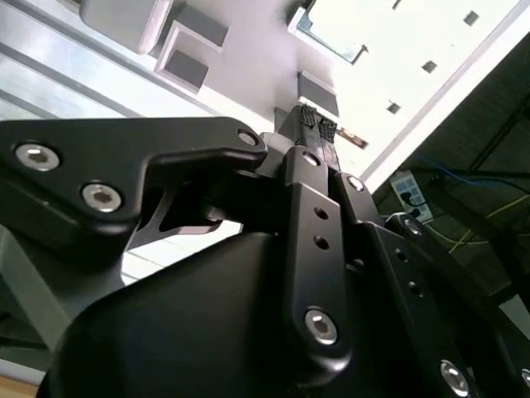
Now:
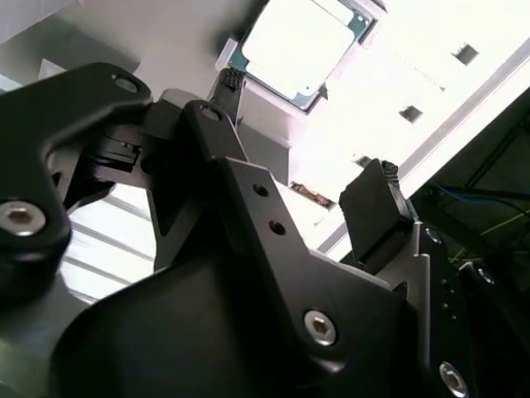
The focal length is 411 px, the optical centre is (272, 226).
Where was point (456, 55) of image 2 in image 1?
[464, 19]
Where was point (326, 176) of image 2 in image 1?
[363, 120]
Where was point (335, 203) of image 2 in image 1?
[368, 143]
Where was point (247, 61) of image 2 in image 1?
[312, 23]
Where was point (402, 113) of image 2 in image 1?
[423, 67]
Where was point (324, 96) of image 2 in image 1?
[366, 50]
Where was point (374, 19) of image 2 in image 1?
out of view
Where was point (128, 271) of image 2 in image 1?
hidden
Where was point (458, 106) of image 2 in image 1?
[465, 59]
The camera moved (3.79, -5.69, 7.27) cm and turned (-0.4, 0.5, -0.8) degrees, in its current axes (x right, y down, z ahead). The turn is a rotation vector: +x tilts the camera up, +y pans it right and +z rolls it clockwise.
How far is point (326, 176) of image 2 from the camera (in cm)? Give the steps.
In image 1: (363, 120)
Lens distortion: small
Without the rotation = (363, 120) rotated by (0.4, -0.5, 0.8) degrees = (361, 118)
Parallax in y = 118 - 176 = -58 px
Pixels from centre = 118 - 226 = -108 px
Depth = (focal length * move down - pixels from centre * move ahead) / parallax = (411 * (-5.69) - (-108) * 7.27) / (-58) = (-2338.59 - (-785.16)) / (-58) = -1553.43 / (-58) = 26.8 cm
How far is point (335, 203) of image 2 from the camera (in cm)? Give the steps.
In image 1: (368, 143)
Lens distortion: small
Without the rotation = (368, 143) rotated by (0.4, -0.5, 0.8) degrees = (366, 142)
Parallax in y = 142 - 203 = -61 px
Pixels from centre = 142 - 226 = -84 px
Depth = (focal length * move down - pixels from centre * move ahead) / parallax = (411 * (-5.69) - (-84) * 7.27) / (-61) = (-2338.59 - (-610.68)) / (-61) = -1727.91 / (-61) = 28.3 cm
